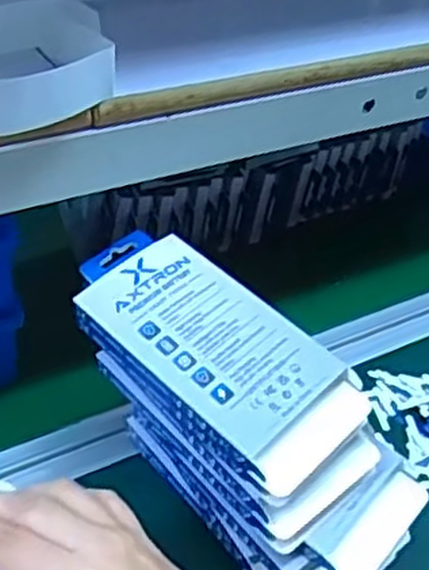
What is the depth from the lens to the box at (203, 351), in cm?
44.7
